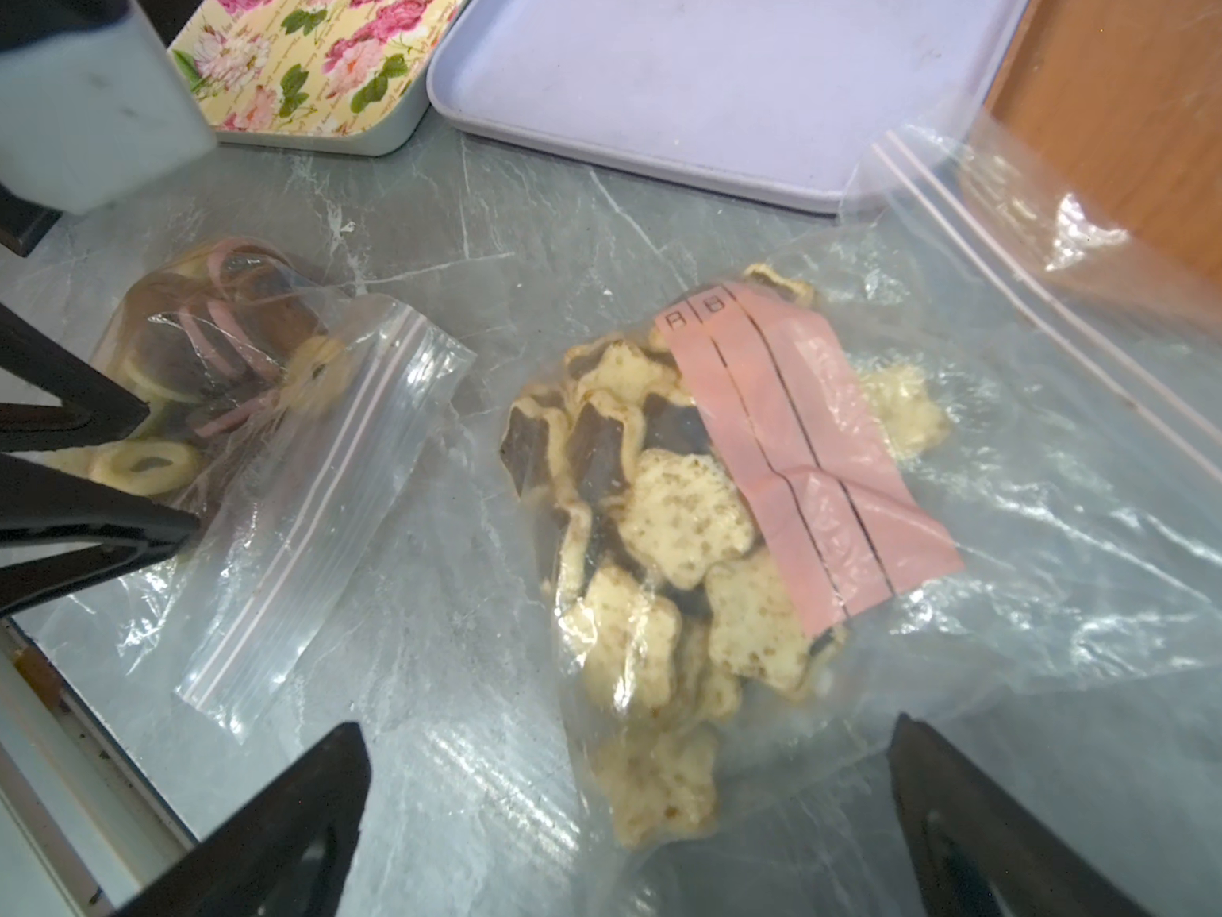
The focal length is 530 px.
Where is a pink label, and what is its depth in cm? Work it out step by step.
Pixel: (855, 546)
Edges: (730, 284), (885, 599)
Apparent size = √((885 − 730)² + (599 − 284)²) = 351 px
True size ≈ 8.3 cm
Distance from the camera = focal length × true size ÷ apparent size = 530 × 8.3 ÷ 351 = 12.5 cm
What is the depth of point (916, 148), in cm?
16.7
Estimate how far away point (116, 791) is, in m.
0.178
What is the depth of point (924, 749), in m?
0.086
